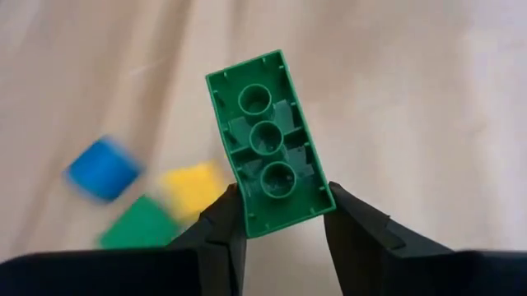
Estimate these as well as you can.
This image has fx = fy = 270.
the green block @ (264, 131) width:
3 cm
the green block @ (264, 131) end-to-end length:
6 cm
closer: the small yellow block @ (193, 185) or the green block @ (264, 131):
the green block
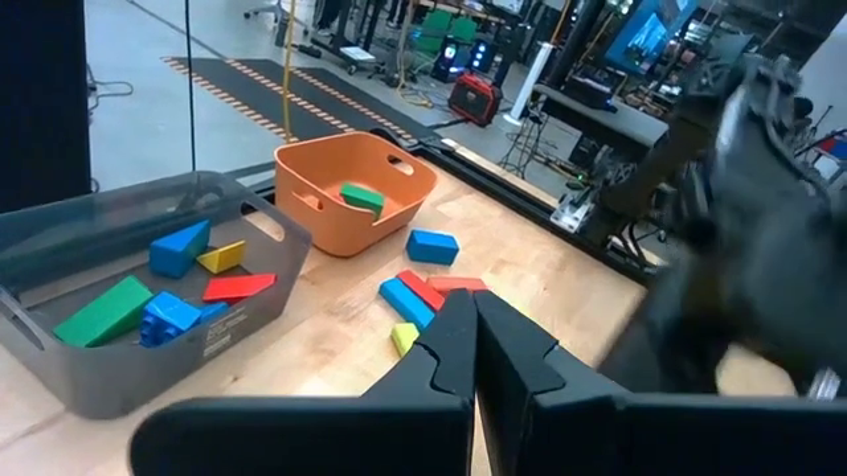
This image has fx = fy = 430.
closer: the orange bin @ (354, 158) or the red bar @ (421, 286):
the red bar
